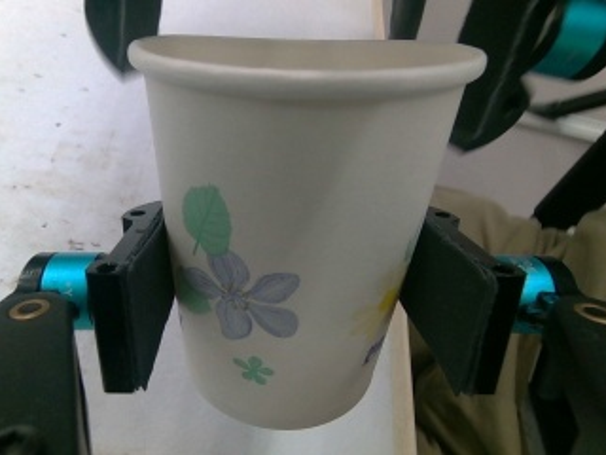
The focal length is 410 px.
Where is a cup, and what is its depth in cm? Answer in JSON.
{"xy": [302, 126], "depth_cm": 5.7}
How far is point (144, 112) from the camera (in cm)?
25.7
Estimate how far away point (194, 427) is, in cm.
17.6
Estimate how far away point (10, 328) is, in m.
0.062
